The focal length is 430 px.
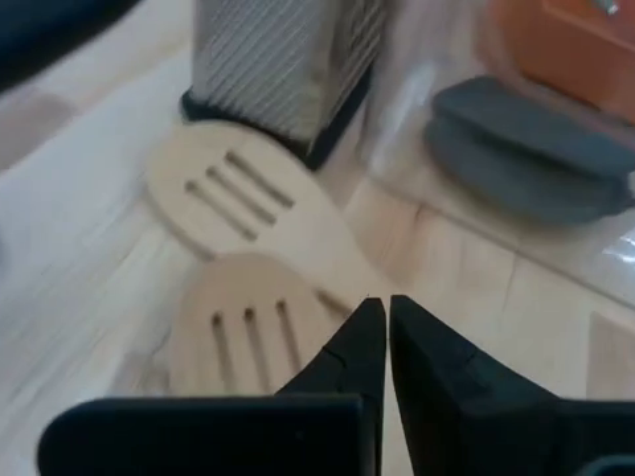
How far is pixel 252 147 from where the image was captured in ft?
0.69

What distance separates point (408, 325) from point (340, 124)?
0.558ft

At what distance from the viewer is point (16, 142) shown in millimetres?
198

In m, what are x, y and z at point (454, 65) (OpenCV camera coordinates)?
(0.099, -0.125, 0.303)

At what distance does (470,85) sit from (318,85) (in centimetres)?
14.3

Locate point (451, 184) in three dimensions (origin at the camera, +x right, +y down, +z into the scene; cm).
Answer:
(7.4, -3.0, 23.1)

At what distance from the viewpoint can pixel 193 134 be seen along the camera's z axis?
21.4 centimetres

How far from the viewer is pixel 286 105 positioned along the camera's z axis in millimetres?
197

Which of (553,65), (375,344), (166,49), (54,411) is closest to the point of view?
(375,344)

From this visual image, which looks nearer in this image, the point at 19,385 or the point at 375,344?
the point at 375,344

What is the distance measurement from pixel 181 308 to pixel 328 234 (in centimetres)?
7.0

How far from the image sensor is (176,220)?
0.606 feet

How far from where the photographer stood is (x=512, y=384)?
6.0 centimetres

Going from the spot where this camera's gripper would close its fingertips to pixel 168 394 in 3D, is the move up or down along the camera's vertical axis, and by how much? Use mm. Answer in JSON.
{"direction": "down", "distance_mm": 33}

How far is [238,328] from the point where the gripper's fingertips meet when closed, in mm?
74

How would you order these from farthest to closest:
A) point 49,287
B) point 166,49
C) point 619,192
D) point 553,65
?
point 553,65
point 166,49
point 619,192
point 49,287

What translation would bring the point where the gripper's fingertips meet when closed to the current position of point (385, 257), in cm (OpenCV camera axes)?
(1.3, -1.1, 8.9)

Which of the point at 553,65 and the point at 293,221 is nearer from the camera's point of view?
the point at 293,221

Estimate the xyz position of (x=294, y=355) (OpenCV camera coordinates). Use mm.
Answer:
(-8, 44, 161)

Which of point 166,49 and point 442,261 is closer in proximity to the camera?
point 442,261

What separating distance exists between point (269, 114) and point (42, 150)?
100 mm

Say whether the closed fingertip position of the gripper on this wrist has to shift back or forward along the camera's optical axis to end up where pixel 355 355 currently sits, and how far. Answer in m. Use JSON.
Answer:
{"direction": "back", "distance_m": 0.036}

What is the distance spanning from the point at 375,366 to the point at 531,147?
204 mm

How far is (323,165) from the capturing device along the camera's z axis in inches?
8.80

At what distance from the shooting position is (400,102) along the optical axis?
26.5 cm

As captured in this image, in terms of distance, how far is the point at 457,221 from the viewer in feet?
0.72

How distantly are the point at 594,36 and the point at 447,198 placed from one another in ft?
0.51
